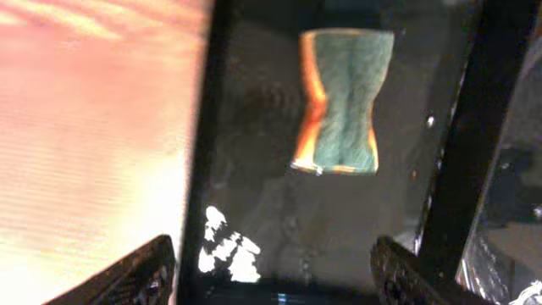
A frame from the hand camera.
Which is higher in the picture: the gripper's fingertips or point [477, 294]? The gripper's fingertips.
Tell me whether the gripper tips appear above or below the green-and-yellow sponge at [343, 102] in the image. Below.
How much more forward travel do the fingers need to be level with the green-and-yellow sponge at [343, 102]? 9.3 centimeters.
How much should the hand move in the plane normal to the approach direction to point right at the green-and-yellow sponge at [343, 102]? Right 4.3 centimeters and up 2.7 centimeters.
